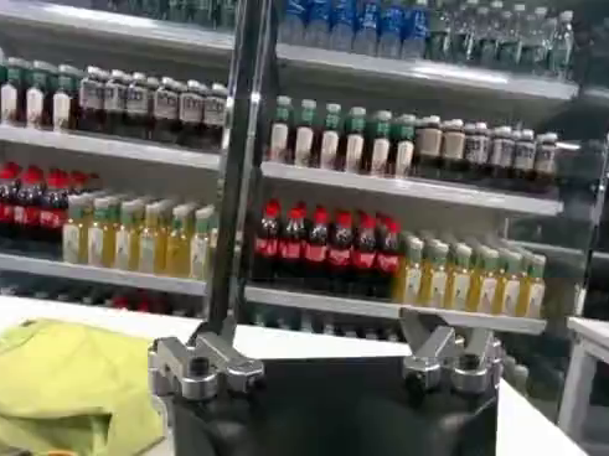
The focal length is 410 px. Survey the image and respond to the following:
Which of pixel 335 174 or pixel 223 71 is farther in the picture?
pixel 223 71

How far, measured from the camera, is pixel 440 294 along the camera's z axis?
1206 millimetres

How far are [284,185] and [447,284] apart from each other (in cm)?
63.6

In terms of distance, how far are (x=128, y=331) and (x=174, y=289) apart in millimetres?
600

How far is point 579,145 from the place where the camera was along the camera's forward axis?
1.179m

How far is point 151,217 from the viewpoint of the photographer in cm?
119.8

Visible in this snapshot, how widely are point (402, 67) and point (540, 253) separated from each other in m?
0.719

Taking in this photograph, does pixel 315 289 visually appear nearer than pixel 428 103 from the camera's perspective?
Yes

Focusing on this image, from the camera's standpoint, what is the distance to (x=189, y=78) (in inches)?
56.03

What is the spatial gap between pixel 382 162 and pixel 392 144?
0.067 metres

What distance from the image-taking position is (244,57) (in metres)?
1.066

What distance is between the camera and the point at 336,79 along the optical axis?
1363mm

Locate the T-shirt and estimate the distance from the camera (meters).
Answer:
(35, 384), 0.367 meters

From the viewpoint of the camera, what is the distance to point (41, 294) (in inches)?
52.20

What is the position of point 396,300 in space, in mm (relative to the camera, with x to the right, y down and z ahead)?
(274, 216, 1218)

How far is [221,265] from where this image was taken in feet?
3.591

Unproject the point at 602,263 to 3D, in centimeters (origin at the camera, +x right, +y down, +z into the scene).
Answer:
(147.7, 17.5, 199.2)

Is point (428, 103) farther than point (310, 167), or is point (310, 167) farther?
point (428, 103)
